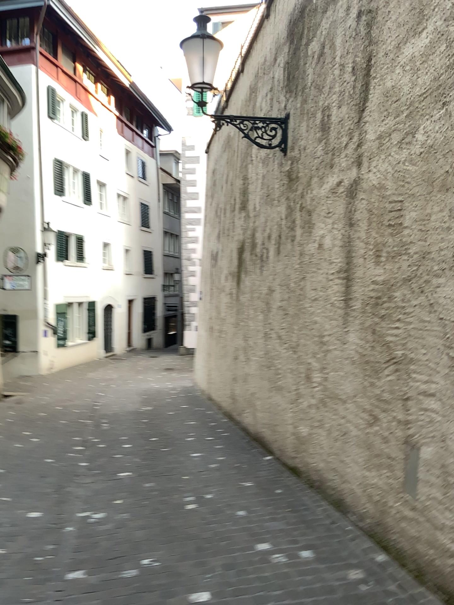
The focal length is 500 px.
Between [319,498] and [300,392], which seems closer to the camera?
[319,498]

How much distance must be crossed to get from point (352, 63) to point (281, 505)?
3442 millimetres

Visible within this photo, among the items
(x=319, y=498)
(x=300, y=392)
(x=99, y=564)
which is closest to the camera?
(x=99, y=564)

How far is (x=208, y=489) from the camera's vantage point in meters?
4.45

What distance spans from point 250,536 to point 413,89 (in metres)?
2.97

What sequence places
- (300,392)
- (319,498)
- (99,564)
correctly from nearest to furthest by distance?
(99,564), (319,498), (300,392)

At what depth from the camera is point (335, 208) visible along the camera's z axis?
3.99 meters

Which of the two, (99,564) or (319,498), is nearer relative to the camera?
(99,564)

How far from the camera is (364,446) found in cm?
329

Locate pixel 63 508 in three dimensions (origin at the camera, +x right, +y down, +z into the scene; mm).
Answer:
(-1336, 1749, 4148)

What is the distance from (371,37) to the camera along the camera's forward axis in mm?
3453

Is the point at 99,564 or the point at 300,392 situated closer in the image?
the point at 99,564

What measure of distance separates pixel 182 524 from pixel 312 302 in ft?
6.86

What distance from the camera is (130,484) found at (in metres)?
4.71

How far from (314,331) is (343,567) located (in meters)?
1.93

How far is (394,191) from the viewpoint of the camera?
301cm

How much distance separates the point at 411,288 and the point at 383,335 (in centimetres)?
41

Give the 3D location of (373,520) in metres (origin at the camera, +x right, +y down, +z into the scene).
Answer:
(0.93, 1.41, 3.16)

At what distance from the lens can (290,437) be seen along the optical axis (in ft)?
16.1

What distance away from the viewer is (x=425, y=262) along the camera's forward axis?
2.67 metres

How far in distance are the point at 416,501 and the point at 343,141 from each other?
2.60 meters

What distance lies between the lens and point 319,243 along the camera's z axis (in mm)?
4336

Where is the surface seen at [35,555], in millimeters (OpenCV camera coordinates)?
(-1245, 1696, 3289)
